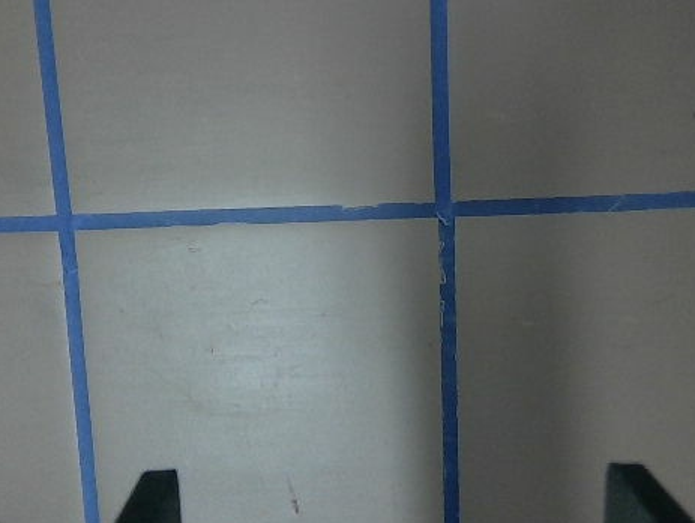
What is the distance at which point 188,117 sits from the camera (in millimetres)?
424

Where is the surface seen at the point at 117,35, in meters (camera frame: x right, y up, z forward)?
(-0.140, 0.138, 0.416)

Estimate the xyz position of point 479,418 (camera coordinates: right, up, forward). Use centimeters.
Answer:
(8.5, -10.1, 45.5)

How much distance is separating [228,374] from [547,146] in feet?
0.808

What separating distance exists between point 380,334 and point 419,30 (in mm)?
188

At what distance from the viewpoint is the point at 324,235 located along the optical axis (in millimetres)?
435

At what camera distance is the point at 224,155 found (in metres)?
0.428

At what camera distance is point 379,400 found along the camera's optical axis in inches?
17.89

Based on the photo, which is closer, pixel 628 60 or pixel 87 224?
pixel 628 60

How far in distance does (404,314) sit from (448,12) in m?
0.186

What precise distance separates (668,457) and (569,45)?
267 millimetres

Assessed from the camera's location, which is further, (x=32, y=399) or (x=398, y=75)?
(x=32, y=399)

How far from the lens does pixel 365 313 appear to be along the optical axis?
0.444 metres

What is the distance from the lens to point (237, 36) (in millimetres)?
414

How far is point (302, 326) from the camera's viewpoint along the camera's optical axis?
0.447 meters

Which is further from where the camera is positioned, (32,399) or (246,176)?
(32,399)

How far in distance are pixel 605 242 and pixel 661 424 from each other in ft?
0.407

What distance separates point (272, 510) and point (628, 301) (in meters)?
0.267

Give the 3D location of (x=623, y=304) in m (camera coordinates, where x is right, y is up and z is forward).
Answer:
(0.171, -0.026, 0.437)

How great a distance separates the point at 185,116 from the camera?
1.390 feet

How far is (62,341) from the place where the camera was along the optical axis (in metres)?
0.454
